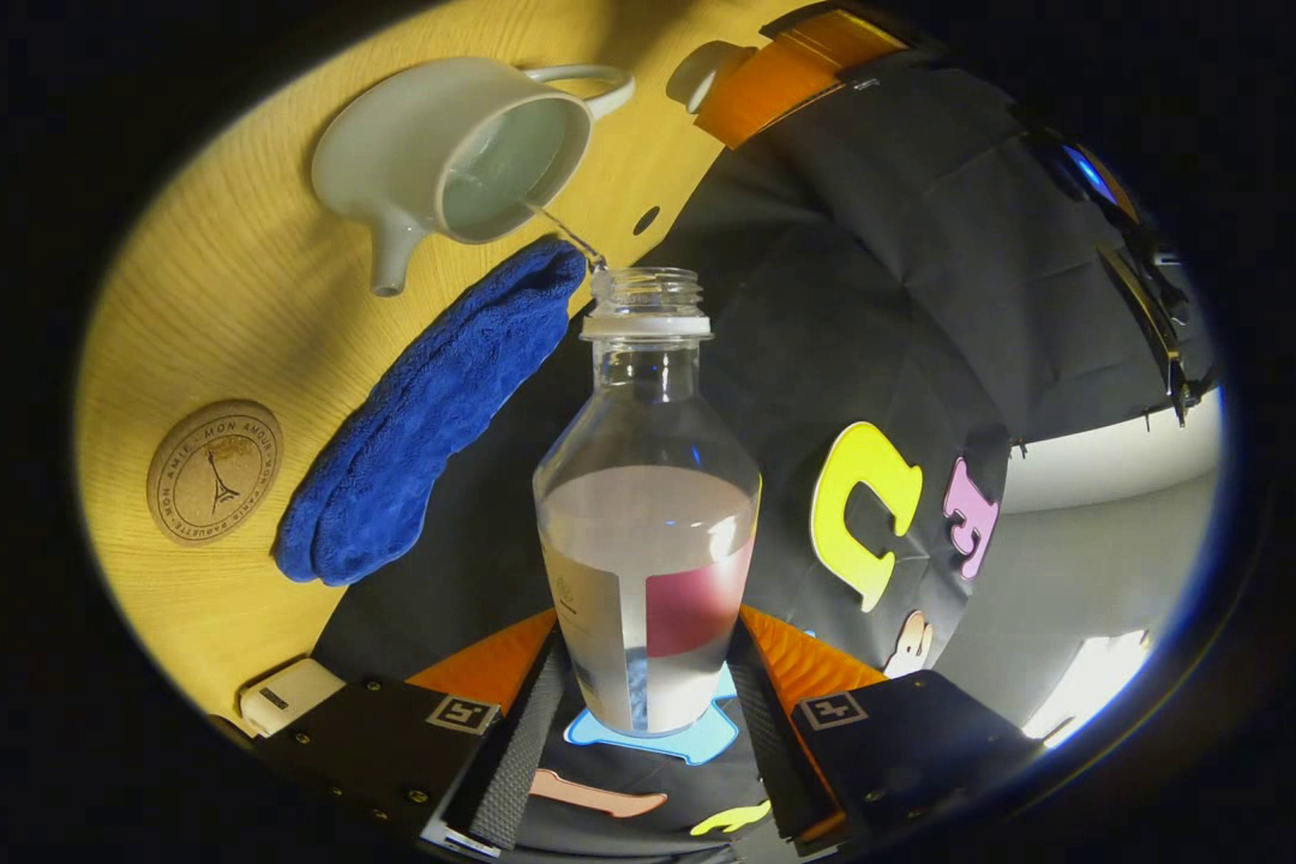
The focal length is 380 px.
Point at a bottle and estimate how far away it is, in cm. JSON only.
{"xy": [645, 484], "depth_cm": 7.7}
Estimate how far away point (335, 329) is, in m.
0.14
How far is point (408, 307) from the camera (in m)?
0.19
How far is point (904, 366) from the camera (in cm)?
62.8
